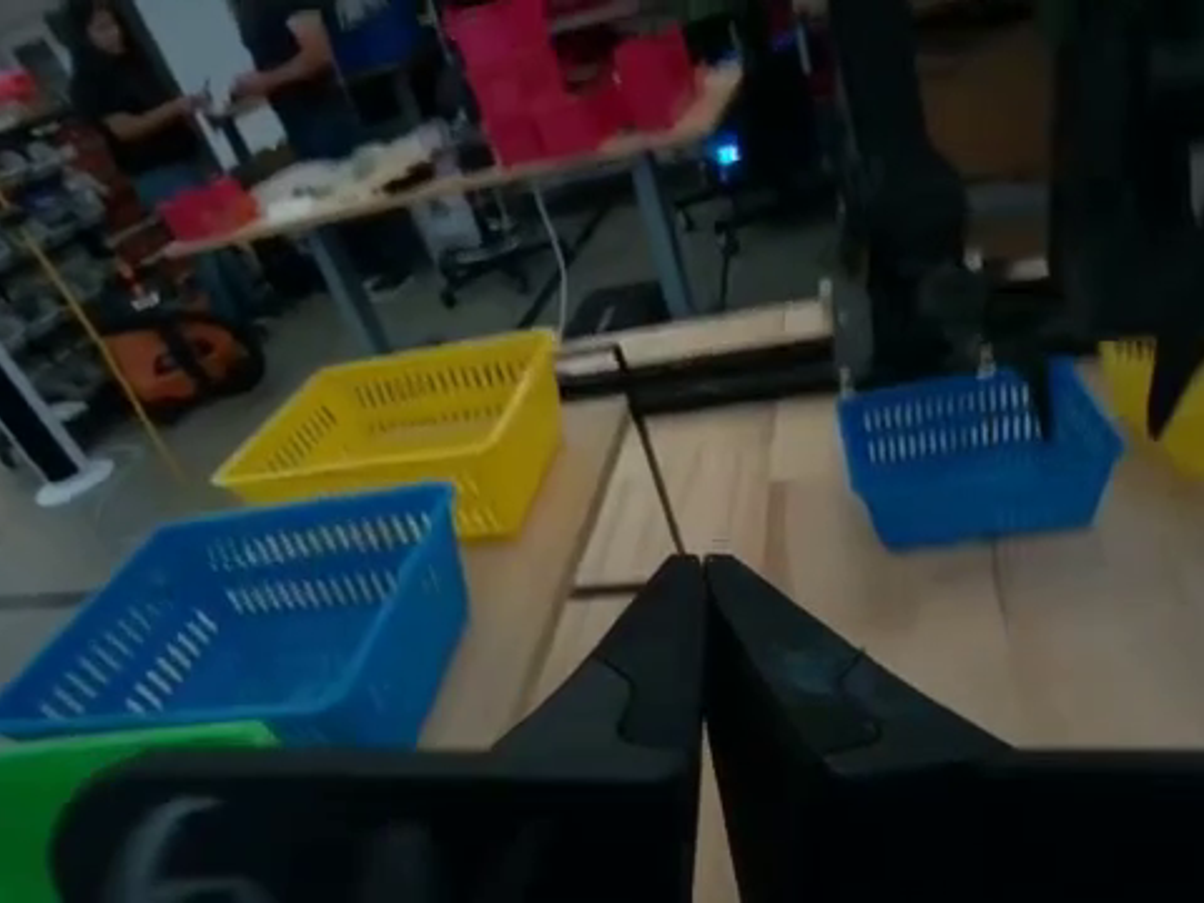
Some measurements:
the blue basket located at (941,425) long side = 155 mm.
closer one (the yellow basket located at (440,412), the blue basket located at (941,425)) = The blue basket.
